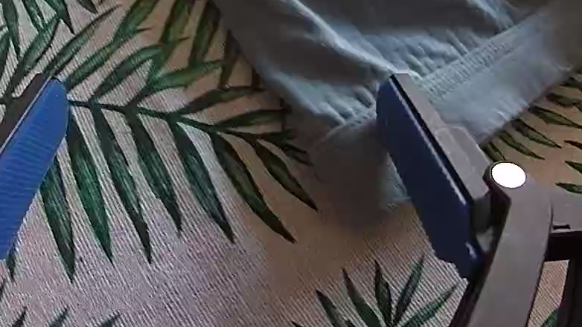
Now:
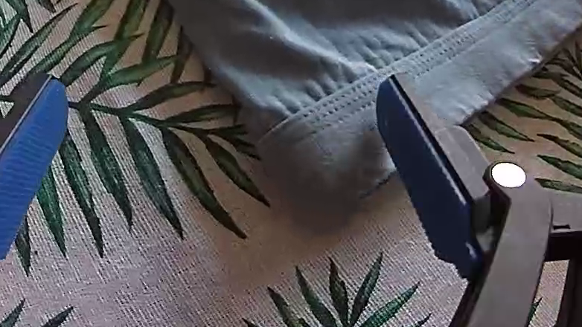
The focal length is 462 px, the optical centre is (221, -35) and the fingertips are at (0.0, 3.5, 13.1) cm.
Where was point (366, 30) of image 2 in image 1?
[410, 38]
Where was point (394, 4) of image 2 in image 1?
[435, 13]
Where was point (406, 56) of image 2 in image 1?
[448, 63]
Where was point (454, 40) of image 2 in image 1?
[491, 49]
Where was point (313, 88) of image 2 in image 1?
[363, 95]
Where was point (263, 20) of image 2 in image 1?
[313, 26]
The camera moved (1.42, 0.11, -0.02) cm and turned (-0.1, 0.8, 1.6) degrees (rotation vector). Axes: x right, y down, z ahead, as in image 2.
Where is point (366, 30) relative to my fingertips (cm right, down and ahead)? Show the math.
Match in image 1: (410, 38)
Lens distortion: too large to triangulate
Depth ≈ 14.1 cm
Right of the camera ≈ 4.6 cm
Down from the camera ≈ 2.1 cm
From the fingertips = (right, down, depth) - fingertips = (4.6, 2.1, 14.1) - (0.0, 3.5, 13.1) = (4.6, -1.4, 1.0) cm
Would the fingertips close on that exact spot? maybe
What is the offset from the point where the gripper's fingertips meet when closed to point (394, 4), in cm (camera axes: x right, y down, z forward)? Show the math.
Match in image 1: (435, 13)
Lens distortion: too large to triangulate
Depth ≈ 14.7 cm
Right of the camera ≈ 5.8 cm
Down from the camera ≈ 1.3 cm
From the fingertips = (right, down, depth) - fingertips = (5.8, 1.3, 14.7) - (0.0, 3.5, 13.1) = (5.8, -2.2, 1.6) cm
Would the fingertips close on that exact spot? no
